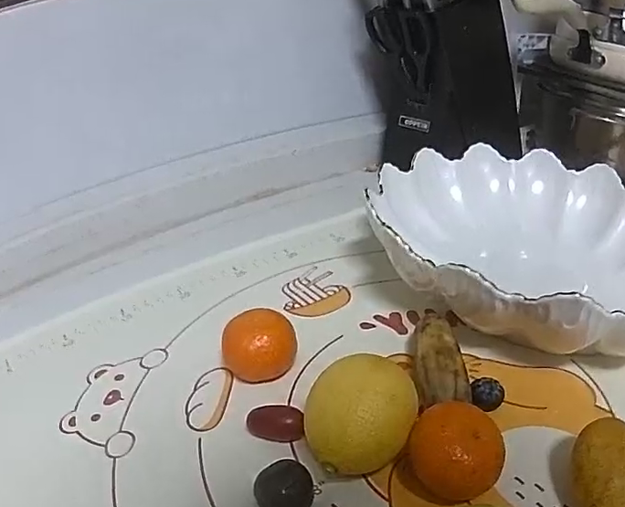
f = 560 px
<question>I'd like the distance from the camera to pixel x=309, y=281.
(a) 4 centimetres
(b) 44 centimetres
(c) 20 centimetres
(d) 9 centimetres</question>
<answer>b</answer>
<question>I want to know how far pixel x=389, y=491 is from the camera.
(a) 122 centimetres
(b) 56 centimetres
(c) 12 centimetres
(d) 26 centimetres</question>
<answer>d</answer>
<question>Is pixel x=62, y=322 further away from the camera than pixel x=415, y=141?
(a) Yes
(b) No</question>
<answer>b</answer>
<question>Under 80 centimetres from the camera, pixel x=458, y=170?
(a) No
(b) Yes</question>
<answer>b</answer>
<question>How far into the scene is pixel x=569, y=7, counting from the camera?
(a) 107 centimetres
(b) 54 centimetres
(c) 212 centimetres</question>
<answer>b</answer>
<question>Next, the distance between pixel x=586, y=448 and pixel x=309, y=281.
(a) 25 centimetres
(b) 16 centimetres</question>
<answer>a</answer>
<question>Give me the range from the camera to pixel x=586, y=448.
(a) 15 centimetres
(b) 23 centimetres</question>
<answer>b</answer>
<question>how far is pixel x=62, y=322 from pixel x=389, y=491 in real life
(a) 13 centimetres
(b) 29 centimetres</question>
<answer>b</answer>
